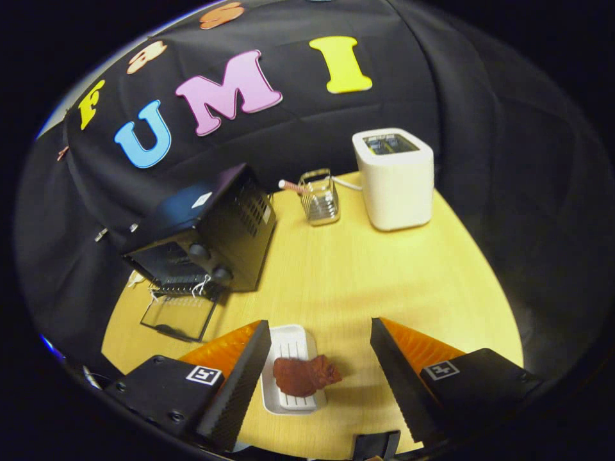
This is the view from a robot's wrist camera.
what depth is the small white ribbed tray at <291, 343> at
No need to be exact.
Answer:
Roughly 0.23 m
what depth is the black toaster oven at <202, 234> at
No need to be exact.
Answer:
Roughly 0.28 m
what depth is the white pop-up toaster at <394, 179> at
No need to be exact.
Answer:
Roughly 0.30 m
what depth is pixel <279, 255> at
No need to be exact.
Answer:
Roughly 0.45 m
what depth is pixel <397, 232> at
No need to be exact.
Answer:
Roughly 0.37 m
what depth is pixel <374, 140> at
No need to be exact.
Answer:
Roughly 0.40 m
